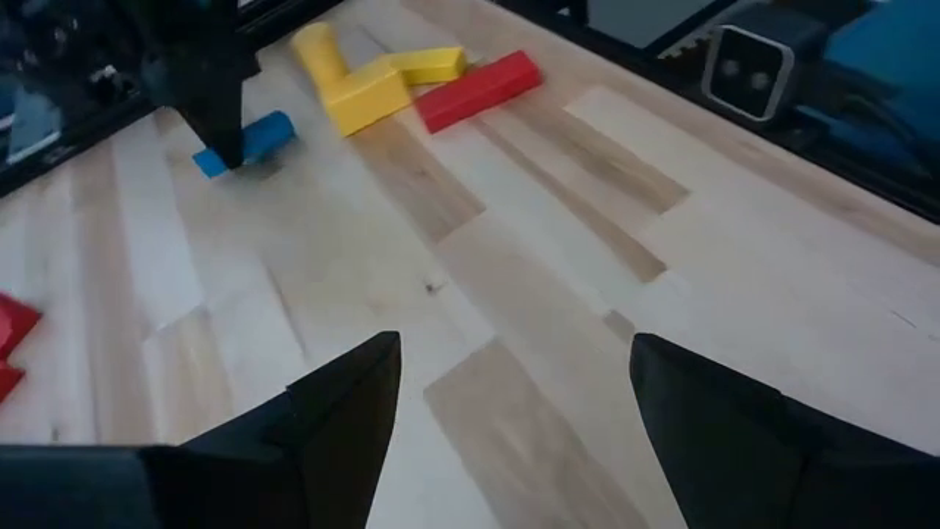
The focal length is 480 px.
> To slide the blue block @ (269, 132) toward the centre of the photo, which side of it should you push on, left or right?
left
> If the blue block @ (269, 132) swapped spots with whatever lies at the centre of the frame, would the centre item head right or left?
left
